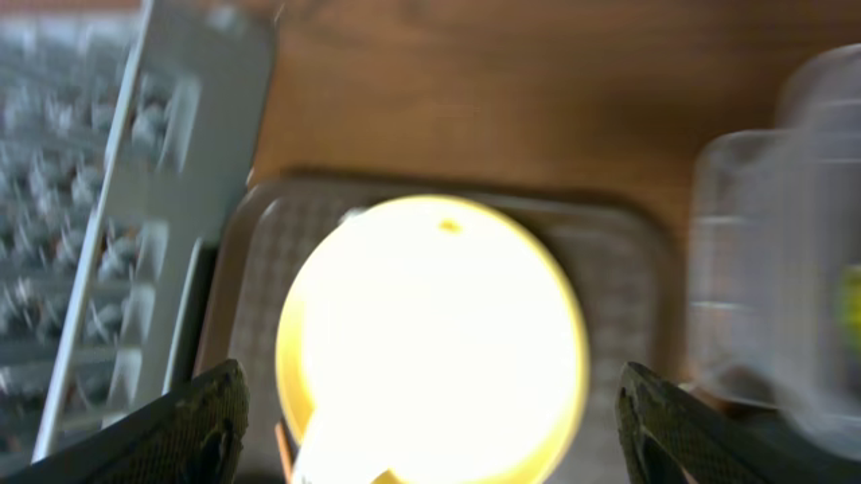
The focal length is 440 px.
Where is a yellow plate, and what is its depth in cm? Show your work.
Pixel: (432, 342)
Edge pixels: (277, 338), (585, 338)
Size in the image = 585 - 277 = 308 px
Real size ~ 18.7 cm
Distance = focal length * real size / size in the image = 440 * 18.7 / 308 = 26.7 cm
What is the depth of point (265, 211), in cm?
32.1
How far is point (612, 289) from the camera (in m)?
0.246
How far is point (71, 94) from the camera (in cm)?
36.4
